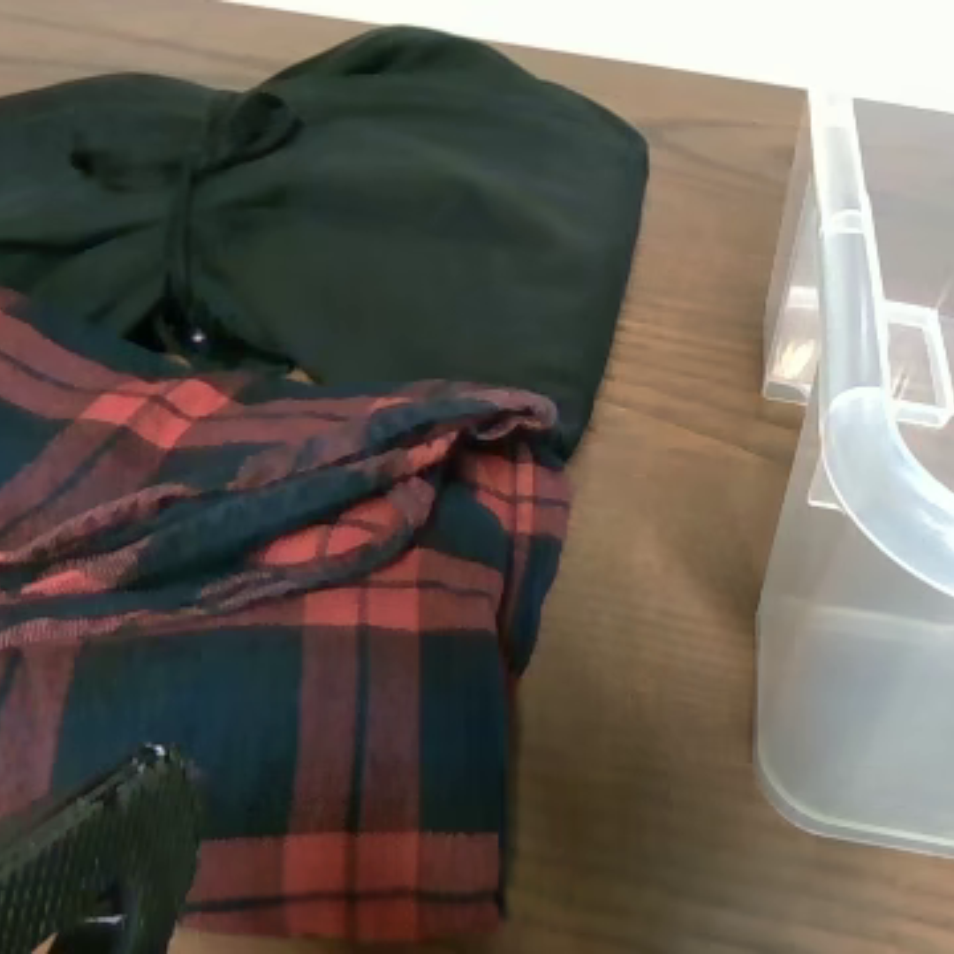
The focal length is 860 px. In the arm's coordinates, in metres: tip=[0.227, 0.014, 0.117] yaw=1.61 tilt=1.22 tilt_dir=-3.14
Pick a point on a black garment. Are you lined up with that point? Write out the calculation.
Black garment: pixel (372, 197)
Going straight down, the gripper lands: below the image
Offset right in the image ~ -0.073 m
Offset up in the image ~ 0.257 m
Image right, in the arm's axes = (cos(yaw), sin(yaw)) = (cos(1.61), sin(1.61)) = (-0.039, 0.999)
Image up, in the arm's axes = (-sin(yaw), cos(yaw)) = (-0.999, -0.039)
Move = offset right * image right + offset up * image up = -0.073 * (-0.039, 0.999) + 0.257 * (-0.999, -0.039) = (-0.254, -0.083) m
New position = tip + move = (0.227, 0.014) + (-0.254, -0.083) = (-0.027, -0.069) m
Length of the move = sqrt((-0.254)**2 + (-0.083)**2) = 0.267 m
Lined up (within 0.02 m)? 0.267 >= 0.02, so no
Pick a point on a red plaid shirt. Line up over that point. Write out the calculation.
Red plaid shirt: pixel (133, 584)
Going straight down, the gripper lands: below the image
Offset right in the image ~ -0.101 m
Offset up in the image ~ 0.083 m
Image right, in the arm's axes = (cos(yaw), sin(yaw)) = (cos(1.61), sin(1.61)) = (-0.039, 0.999)
Image up, in the arm's axes = (-sin(yaw), cos(yaw)) = (-0.999, -0.039)
Move = offset right * image right + offset up * image up = -0.101 * (-0.039, 0.999) + 0.083 * (-0.999, -0.039) = (-0.079, -0.104) m
New position = tip + move = (0.227, 0.014) + (-0.079, -0.104) = (0.148, -0.090) m
Length of the move = sqrt((-0.079)**2 + (-0.104)**2) = 0.131 m
Lined up before the move (within 0.02 m)? 0.131 >= 0.02, so no
